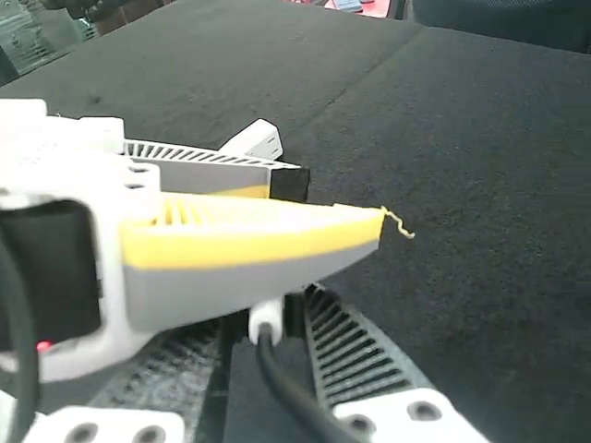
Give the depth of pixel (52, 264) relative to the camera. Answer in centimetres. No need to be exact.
8 centimetres
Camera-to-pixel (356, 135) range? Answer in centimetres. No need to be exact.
36 centimetres
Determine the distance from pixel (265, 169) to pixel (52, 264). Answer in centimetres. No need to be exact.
7 centimetres
